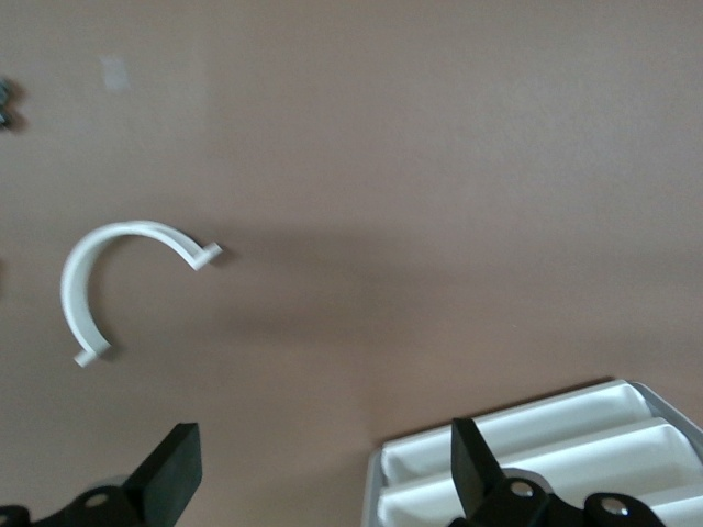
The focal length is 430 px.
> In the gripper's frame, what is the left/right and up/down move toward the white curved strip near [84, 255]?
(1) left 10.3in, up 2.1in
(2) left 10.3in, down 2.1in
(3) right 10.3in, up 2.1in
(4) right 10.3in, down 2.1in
1
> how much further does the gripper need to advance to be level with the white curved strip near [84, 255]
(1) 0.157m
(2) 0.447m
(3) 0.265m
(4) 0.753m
3
